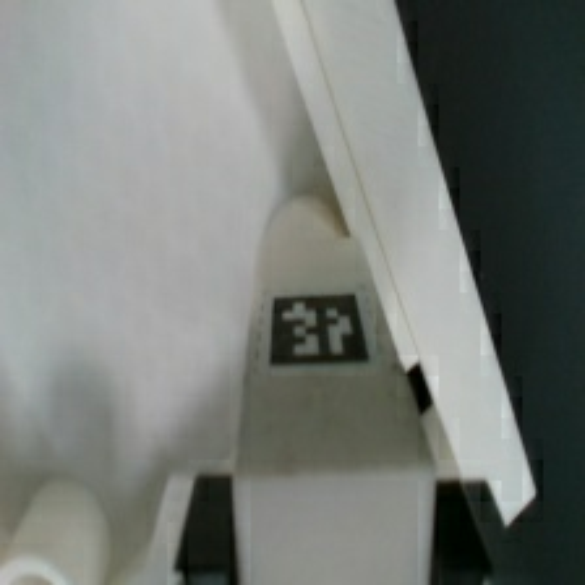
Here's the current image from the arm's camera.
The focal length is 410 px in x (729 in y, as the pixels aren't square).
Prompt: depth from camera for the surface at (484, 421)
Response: 14 centimetres.

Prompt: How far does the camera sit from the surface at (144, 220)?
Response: 15 centimetres.

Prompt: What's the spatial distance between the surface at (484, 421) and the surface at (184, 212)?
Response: 11 centimetres.

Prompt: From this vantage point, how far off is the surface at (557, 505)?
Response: 18 centimetres.

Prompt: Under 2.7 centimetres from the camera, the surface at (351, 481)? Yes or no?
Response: No.

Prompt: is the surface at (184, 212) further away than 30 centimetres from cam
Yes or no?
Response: No.

